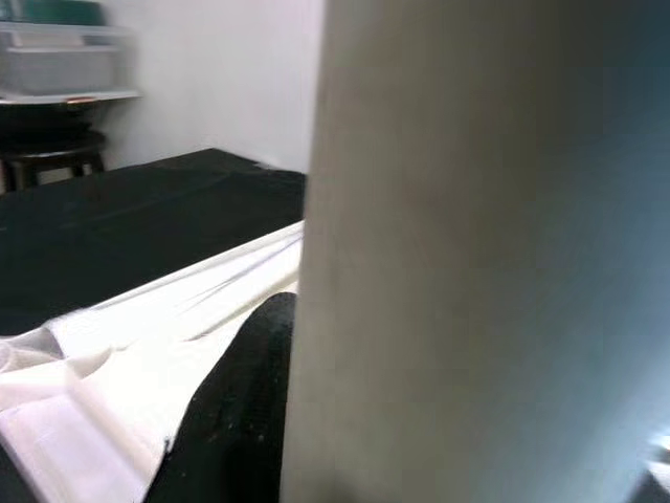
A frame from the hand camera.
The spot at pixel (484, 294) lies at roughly 0.050 metres from the camera.
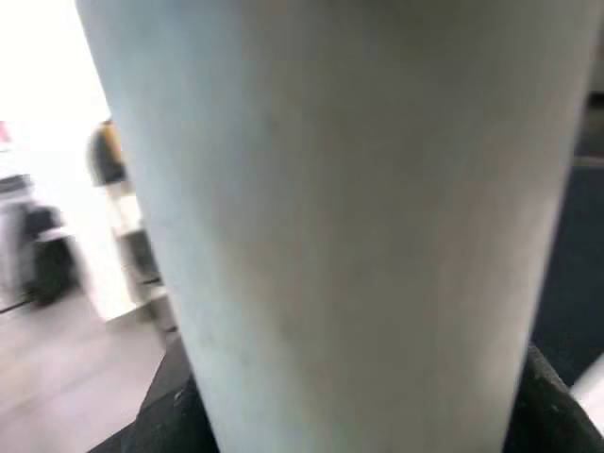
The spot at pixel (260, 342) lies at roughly 0.050 metres from the camera.
